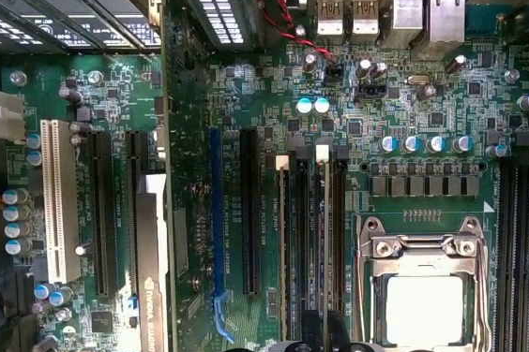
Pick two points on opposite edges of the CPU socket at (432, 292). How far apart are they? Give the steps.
Physical size ≈ 6.5 cm
Edges: (371, 296), (486, 290)
Size in the image = √((486 − 371)² + (296 − 290)²) = 115 px
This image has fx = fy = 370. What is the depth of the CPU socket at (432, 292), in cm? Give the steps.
Depth = focal length × physical size / size in the image = 370 × 6.5 / 115 = 20.9 cm
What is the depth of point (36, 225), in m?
0.204
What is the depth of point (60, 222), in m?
0.190
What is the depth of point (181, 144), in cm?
14.6
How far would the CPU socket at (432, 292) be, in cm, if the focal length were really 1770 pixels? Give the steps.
Depth = focal length × physical size / size in the image = 1770 × 6.5 / 115 = 100.0 cm
